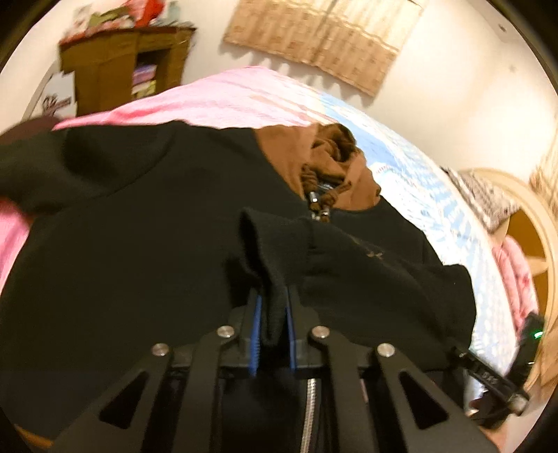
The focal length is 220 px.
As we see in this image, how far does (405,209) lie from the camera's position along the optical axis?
0.375 metres

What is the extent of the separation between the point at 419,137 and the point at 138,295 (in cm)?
251.8

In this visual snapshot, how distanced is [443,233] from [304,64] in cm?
185.3

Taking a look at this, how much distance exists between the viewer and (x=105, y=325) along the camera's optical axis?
0.087 metres

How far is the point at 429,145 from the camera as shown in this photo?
1.714m

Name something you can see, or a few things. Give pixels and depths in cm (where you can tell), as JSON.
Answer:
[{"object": "black hooded jacket", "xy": [140, 216], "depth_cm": 13.1}, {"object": "brown-lined hood", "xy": [331, 157], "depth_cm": 30.0}, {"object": "woven mat", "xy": [324, 38]}, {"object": "wooden cabinet", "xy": [115, 66]}]

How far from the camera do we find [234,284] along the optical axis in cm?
14.1

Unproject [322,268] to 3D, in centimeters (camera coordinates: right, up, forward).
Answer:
(3.7, -2.4, 16.0)

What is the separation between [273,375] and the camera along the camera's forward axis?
0.112m

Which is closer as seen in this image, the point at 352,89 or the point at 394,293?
the point at 394,293

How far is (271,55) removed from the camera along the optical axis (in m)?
1.385

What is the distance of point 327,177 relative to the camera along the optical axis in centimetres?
27.5

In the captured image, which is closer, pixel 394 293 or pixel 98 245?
pixel 98 245

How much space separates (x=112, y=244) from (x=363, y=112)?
7.238ft

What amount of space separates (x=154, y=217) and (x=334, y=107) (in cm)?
88.7

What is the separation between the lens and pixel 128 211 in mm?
128

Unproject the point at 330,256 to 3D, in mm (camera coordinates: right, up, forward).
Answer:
(43, -15, 160)

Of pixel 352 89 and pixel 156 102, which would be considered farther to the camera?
pixel 352 89
